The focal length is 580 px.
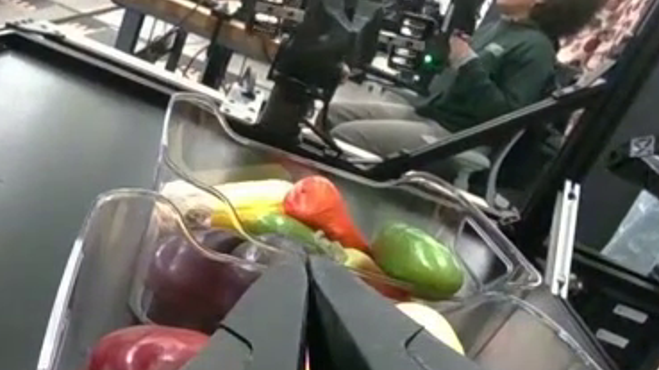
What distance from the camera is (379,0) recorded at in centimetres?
57.3

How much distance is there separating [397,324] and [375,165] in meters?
0.72

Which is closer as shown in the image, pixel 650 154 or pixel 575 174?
pixel 575 174

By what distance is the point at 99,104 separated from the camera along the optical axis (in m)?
0.63

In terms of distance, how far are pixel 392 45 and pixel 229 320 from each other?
565 mm

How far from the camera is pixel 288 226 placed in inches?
15.68

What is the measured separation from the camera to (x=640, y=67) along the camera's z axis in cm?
74.3

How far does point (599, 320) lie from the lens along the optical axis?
2.883 feet

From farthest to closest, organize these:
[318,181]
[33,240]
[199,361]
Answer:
[318,181]
[33,240]
[199,361]

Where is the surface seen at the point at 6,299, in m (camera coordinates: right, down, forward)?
(-0.181, 0.064, 0.303)

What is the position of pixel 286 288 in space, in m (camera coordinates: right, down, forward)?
(-0.007, 0.016, 0.088)

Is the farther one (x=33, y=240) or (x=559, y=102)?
(x=559, y=102)

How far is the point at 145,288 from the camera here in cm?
33.7

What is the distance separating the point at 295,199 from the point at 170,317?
135mm

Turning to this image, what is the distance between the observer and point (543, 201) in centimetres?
80.1

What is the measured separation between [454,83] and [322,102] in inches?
64.43

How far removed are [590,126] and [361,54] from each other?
36.6cm

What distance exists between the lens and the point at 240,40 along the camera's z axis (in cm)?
179.9

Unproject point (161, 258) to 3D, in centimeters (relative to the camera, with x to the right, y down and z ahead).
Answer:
(-10.2, 4.4, 34.1)

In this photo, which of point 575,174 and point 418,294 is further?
point 575,174

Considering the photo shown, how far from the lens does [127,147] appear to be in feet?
1.83

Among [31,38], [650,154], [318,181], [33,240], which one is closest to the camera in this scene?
[33,240]
